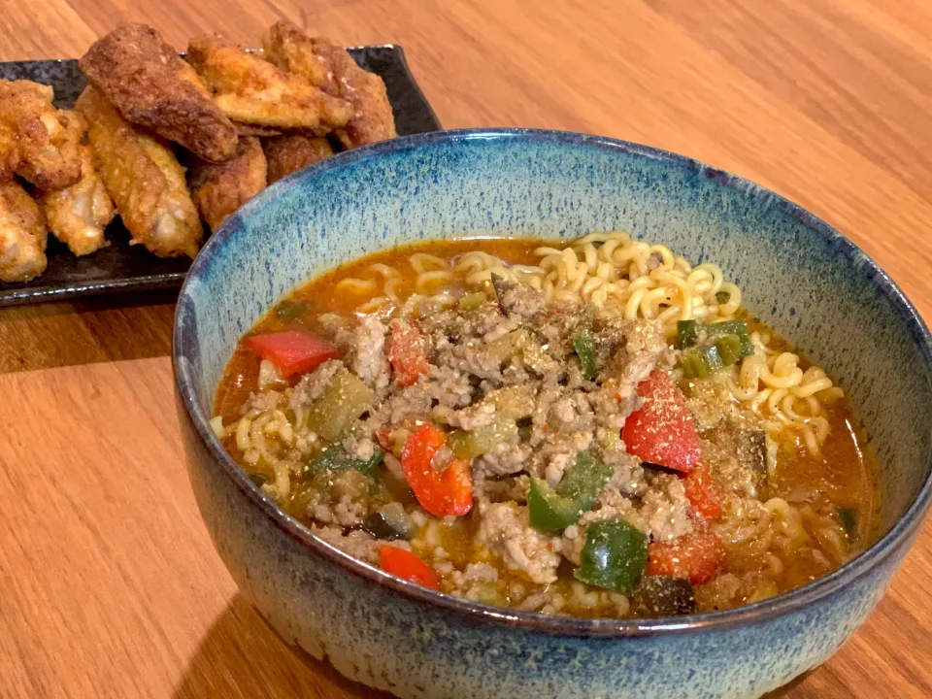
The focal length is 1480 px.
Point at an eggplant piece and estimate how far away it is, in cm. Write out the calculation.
Position in the image: (663, 597)
Edge pixels: (631, 598), (695, 596)
Span in pixels = sqrt((695 - 631)^2 + (598 - 596)^2) = 64 px
True span ≈ 1.4 cm
Depth = focal length * true span / span in pixels = 1480 * 1.4 / 64 = 32.4 cm
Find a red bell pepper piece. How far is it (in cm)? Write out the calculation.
Position in the image: (662, 426)
Edge pixels: (648, 377), (676, 470)
Span in pixels = sqrt((676 - 648)^2 + (470 - 377)^2) = 97 px
True span ≈ 2.3 cm
Depth = focal length * true span / span in pixels = 1480 * 2.3 / 97 = 35.1 cm
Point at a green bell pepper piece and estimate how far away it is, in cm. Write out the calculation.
Position in the image: (567, 494)
Edge pixels: (531, 522), (606, 465)
Span in pixels = sqrt((606 - 531)^2 + (522 - 465)^2) = 94 px
True span ≈ 2.1 cm
Depth = focal length * true span / span in pixels = 1480 * 2.1 / 94 = 33.1 cm
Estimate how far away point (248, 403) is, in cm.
35.6
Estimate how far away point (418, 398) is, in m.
0.350
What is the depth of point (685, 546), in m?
0.327
